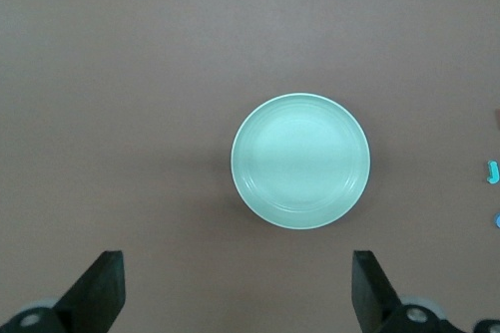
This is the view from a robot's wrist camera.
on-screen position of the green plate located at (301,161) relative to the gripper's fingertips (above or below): above
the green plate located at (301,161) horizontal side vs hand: right
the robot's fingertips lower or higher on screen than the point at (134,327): higher
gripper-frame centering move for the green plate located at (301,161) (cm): 6.6 to the right and 4.4 down
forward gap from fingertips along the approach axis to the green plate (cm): 40.4
